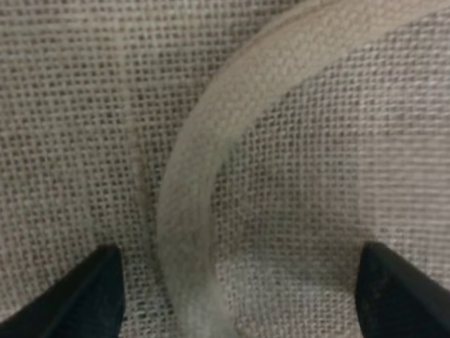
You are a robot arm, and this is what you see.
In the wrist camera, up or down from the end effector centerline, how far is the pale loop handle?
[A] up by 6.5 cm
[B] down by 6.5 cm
A
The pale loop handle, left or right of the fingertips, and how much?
Right by 1.8 cm.
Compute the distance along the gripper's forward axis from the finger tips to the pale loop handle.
1.1 cm.
